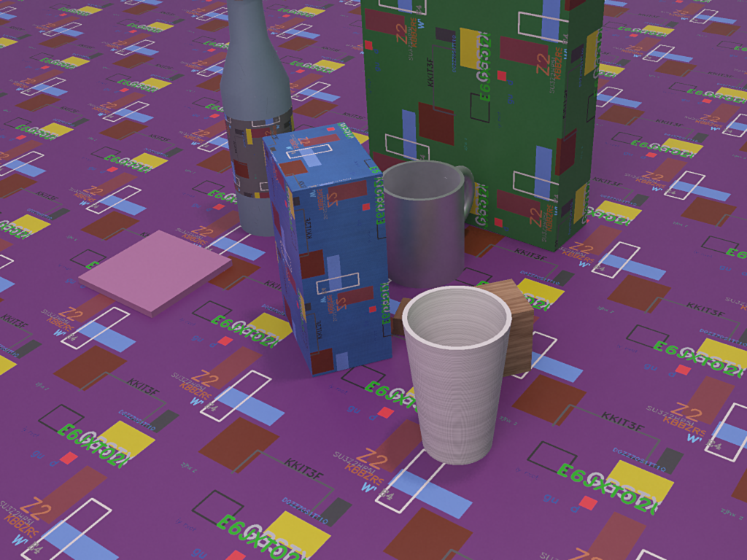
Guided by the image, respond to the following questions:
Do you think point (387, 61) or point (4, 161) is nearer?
point (387, 61)

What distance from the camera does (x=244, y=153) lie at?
0.848 metres

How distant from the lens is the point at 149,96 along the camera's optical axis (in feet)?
3.876

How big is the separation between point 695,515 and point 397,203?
1.064ft

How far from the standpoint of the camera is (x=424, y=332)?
631 mm

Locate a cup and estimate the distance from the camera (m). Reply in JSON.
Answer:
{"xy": [457, 372], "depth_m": 0.583}

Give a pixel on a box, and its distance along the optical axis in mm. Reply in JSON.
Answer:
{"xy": [330, 246], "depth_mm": 663}

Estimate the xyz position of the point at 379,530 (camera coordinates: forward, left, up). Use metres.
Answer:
(0.594, -0.004, -0.153)

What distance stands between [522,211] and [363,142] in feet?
0.855

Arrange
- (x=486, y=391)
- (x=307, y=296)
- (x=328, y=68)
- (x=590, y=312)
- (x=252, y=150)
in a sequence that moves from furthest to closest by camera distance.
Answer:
(x=328, y=68)
(x=252, y=150)
(x=590, y=312)
(x=307, y=296)
(x=486, y=391)

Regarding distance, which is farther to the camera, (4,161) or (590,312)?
(4,161)

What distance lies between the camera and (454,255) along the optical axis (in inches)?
31.63

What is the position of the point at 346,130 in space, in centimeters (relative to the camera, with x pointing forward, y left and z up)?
(70.4, 1.9, 10.8)

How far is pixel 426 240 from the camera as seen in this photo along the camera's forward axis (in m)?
0.783

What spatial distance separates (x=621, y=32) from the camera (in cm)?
128.0

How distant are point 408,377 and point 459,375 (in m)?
0.133

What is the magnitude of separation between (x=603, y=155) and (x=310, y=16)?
0.579 m

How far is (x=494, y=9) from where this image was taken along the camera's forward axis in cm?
76.5

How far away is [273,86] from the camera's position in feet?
2.687
